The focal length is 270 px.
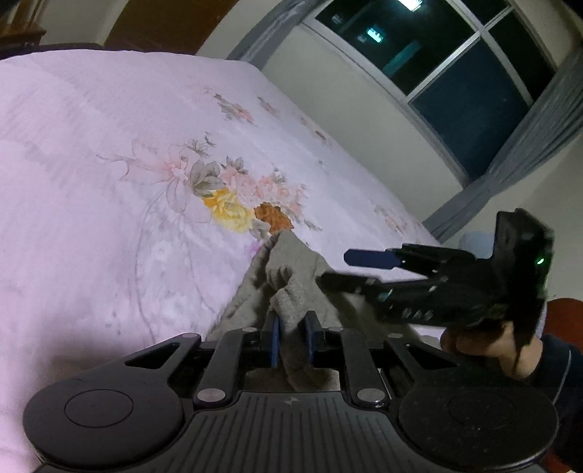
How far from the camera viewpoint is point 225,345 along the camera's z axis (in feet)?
0.292

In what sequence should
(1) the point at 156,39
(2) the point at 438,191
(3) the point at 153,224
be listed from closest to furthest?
(3) the point at 153,224
(1) the point at 156,39
(2) the point at 438,191

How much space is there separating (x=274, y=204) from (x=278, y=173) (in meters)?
0.096

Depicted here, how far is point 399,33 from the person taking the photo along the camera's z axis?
3.869 ft

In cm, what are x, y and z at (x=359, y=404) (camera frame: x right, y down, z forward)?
(1.7, 3.8, 5.8)

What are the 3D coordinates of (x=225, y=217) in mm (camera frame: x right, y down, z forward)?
(-60, -32, 244)

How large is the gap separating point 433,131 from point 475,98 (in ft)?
1.460

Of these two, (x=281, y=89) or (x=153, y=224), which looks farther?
(x=281, y=89)

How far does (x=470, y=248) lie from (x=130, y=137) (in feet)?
4.840

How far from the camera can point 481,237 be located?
3.925 ft

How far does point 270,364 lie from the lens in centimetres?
9.9

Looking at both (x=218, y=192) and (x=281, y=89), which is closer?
(x=218, y=192)

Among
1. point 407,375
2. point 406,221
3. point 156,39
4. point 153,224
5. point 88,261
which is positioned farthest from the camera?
point 156,39

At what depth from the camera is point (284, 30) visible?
1144 millimetres

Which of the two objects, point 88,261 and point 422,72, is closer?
point 88,261

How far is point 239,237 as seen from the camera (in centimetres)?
24.1

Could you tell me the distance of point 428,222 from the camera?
1.775 meters

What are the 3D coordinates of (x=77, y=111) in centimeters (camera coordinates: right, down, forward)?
(-19.9, -13.2, 17.0)

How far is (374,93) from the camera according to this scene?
1.375 m

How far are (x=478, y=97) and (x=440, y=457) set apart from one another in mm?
2094

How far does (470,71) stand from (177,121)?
193.3cm

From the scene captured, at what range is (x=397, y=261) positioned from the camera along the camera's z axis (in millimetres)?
240

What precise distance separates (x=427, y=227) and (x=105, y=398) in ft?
6.556
